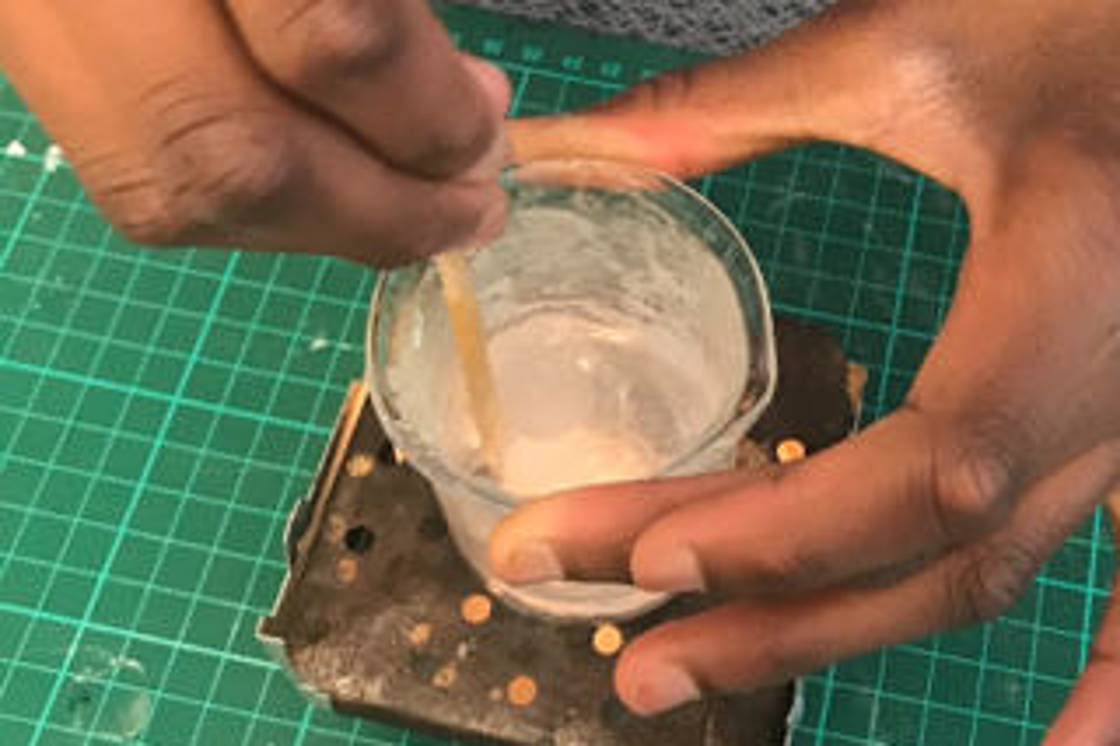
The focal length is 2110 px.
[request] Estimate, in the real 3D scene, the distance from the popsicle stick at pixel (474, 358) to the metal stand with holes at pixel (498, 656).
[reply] 2.2 inches
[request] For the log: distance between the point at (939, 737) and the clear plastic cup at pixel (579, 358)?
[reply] 3.9 inches
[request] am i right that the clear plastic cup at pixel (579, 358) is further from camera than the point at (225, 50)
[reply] yes
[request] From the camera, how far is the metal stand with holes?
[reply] 14.1 inches
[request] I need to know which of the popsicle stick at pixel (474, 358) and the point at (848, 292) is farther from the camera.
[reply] the point at (848, 292)
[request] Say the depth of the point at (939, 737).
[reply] 15.5 inches
